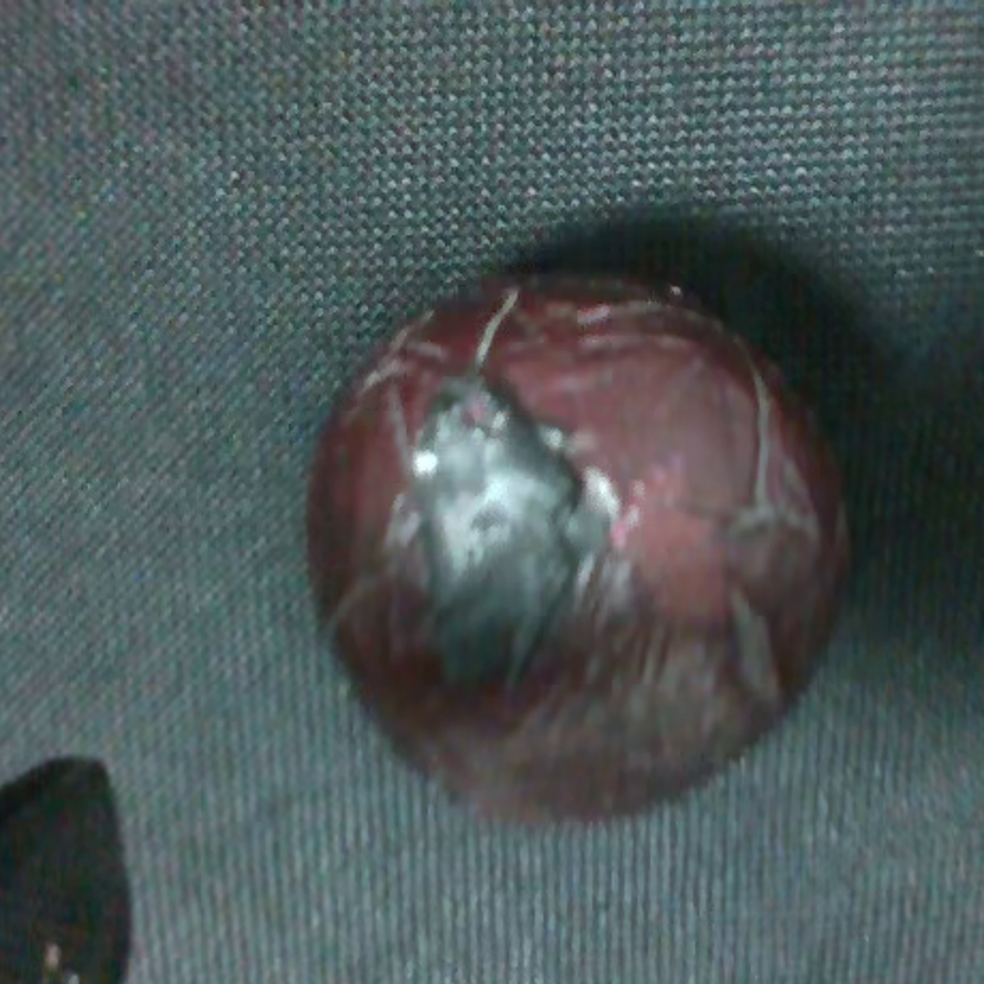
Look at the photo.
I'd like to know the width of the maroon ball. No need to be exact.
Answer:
5 cm
